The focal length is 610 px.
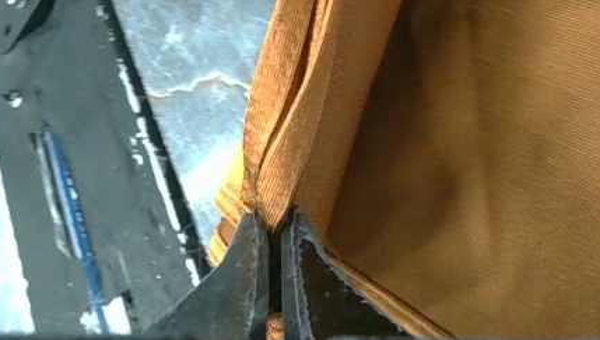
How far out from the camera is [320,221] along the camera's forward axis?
15.5 cm

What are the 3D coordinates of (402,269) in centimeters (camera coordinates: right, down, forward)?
(2.8, 2.7, 16.7)

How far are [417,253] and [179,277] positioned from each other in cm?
10.1

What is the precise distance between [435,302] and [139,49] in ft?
0.55

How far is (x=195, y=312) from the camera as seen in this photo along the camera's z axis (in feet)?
0.28

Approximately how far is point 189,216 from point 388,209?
88mm

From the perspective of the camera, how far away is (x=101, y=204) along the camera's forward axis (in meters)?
0.26

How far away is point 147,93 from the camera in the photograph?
0.25 m

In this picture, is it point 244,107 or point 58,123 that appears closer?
point 244,107

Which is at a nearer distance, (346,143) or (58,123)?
(346,143)

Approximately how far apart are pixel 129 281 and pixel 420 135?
0.14 meters

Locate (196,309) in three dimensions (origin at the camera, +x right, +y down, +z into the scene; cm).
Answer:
(-1.5, 2.0, 8.7)

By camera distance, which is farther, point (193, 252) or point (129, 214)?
point (129, 214)

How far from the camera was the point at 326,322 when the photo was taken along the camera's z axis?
8.2 cm

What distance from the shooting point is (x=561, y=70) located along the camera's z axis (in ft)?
0.47

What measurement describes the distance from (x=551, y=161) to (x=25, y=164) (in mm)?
258

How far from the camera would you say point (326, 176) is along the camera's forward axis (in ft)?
0.49

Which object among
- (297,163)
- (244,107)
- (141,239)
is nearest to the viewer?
(297,163)

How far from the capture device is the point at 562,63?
14.3 centimetres

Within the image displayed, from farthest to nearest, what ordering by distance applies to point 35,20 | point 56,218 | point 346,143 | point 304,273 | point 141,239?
point 35,20 > point 56,218 > point 141,239 > point 346,143 > point 304,273

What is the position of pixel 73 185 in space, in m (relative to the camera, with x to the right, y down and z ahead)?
(-0.105, 0.007, 0.278)

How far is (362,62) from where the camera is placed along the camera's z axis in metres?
0.15
